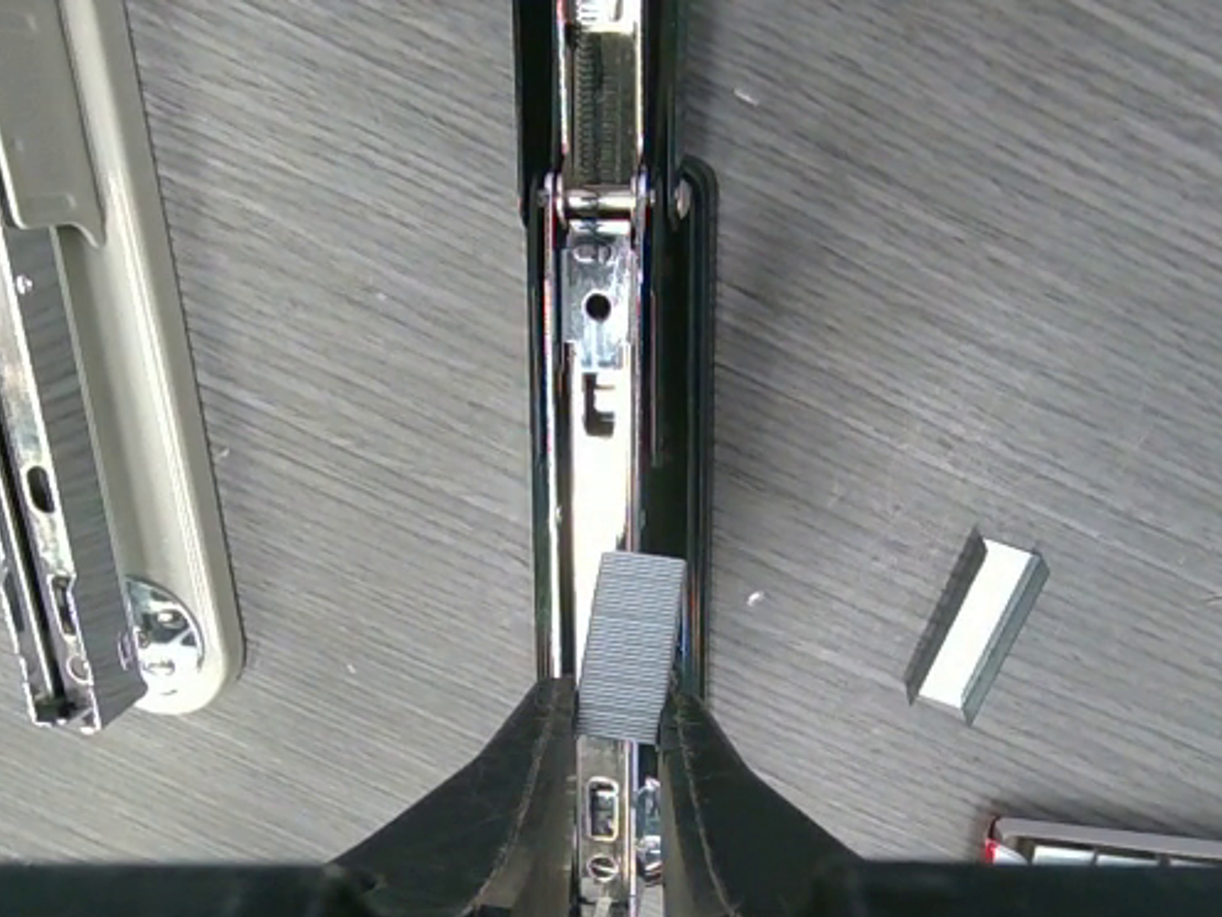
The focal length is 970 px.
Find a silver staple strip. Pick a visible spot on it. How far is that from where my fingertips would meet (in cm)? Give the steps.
Where the fingertips would meet: at (616, 707), depth: about 14.9 cm
Silver staple strip: at (639, 602), depth: about 13.7 cm
Forward = object depth - fingertip depth = 13.7 - 14.9 = -1.2 cm
Right of the fingertips: about 0.3 cm
Down from the fingertips: about -1.6 cm
Total distance = sqrt(forward^2 + right^2 + down^2) = sqrt((-1.2)^2 + 0.3^2 + (-1.6)^2) = 2.0 cm
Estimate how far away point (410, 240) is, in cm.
17.6
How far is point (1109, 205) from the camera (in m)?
0.157
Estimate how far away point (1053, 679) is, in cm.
19.3
